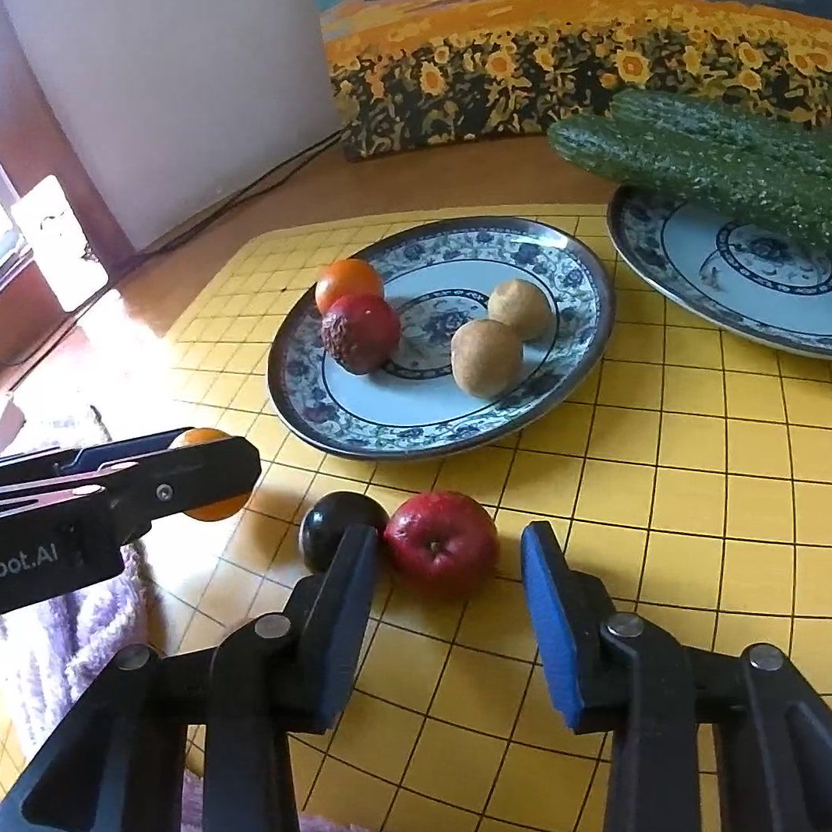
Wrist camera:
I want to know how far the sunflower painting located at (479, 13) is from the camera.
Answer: 0.300 m from the camera.
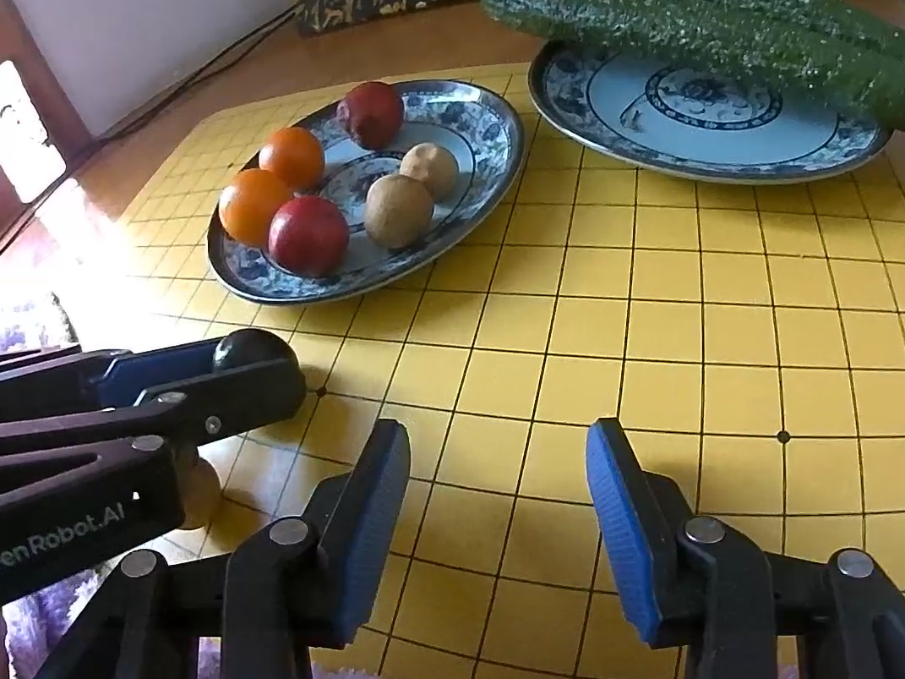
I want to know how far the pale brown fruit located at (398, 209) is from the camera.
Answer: 0.177 m from the camera.
